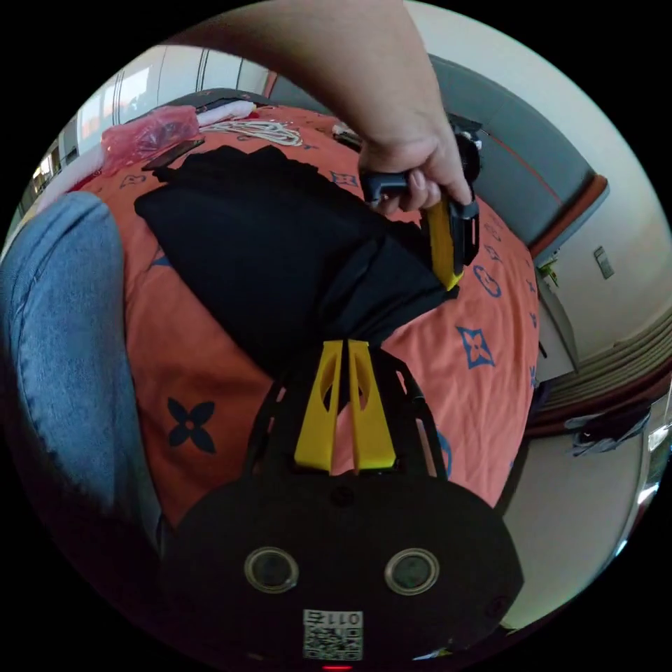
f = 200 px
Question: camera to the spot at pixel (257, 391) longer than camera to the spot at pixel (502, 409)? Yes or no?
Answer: No

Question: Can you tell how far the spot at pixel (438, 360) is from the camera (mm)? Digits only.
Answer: 205

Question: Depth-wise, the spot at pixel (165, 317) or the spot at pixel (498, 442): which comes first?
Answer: spot at pixel (165, 317)

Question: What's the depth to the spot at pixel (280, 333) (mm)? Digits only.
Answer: 166

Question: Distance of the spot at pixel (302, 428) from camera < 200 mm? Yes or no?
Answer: Yes

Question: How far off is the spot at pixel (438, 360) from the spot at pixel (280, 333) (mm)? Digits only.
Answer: 171

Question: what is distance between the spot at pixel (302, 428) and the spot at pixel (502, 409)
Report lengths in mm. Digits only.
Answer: 279

